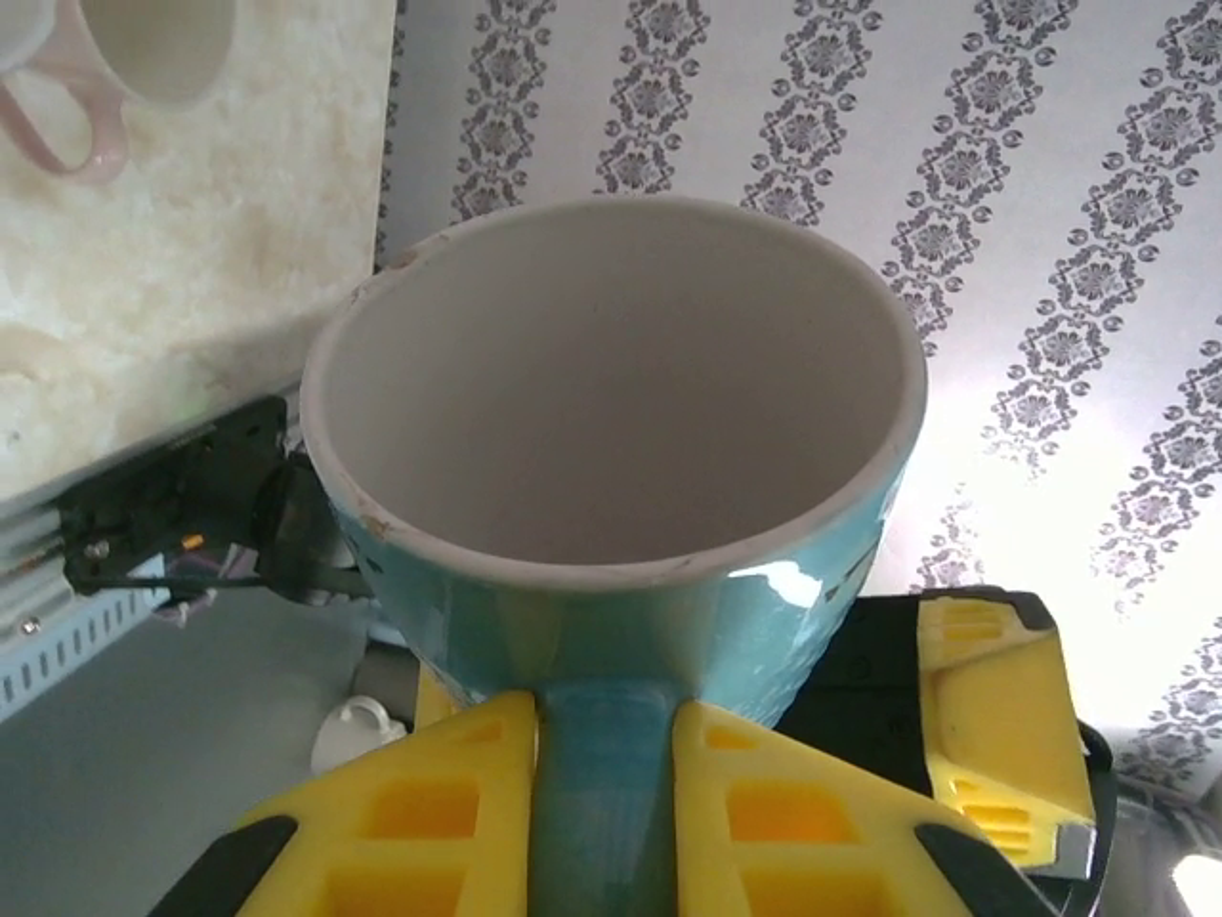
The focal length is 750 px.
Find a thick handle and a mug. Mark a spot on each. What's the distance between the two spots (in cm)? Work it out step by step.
Thick handle: pixel (604, 774), depth: about 7.4 cm
Mug: pixel (613, 428), depth: about 15.3 cm
Difference across the image: about 3.8 cm
Depth difference = 15.3 - 7.4 = 7.9 cm
Total distance = sqrt(difference across the image^2 + depth difference^2) = sqrt(3.8^2 + 7.9^2) = 8.8 cm
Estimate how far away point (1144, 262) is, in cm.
61.1
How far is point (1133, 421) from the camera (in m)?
0.658
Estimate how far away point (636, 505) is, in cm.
15.9
